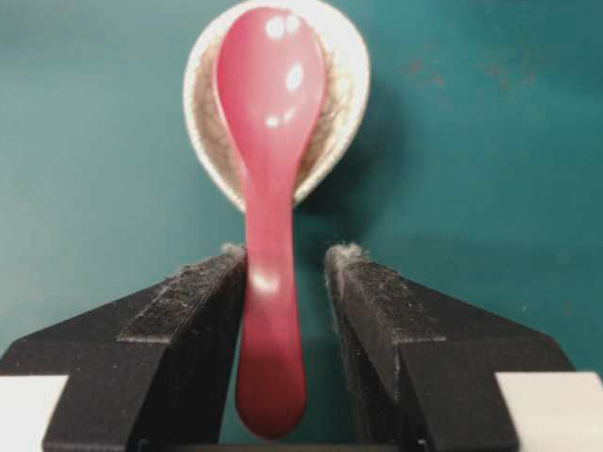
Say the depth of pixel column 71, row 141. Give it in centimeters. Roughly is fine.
~24 cm
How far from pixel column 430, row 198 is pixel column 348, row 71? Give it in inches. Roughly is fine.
~2 in
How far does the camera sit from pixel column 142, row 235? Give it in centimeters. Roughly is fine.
~22 cm
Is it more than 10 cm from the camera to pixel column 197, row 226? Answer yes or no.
yes
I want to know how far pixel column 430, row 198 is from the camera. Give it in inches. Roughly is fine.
~9 in
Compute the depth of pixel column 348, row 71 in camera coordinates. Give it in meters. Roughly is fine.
~0.22 m
